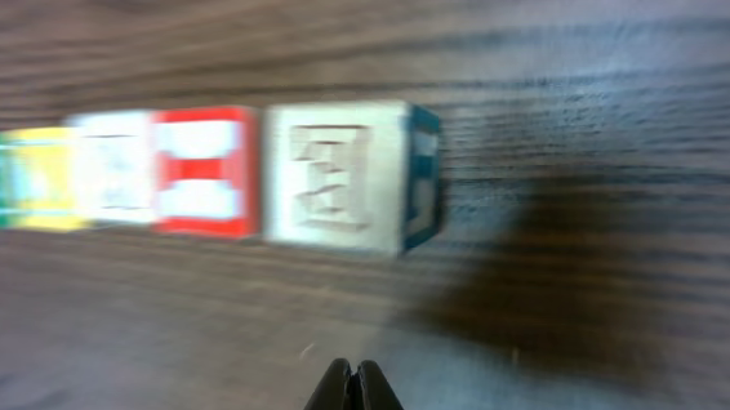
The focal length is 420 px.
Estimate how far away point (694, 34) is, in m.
0.083
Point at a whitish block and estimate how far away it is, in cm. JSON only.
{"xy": [351, 186], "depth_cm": 8.3}
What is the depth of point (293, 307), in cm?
12.9
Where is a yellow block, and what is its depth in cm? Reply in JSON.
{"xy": [39, 146], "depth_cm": 12.1}
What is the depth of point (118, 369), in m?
0.166
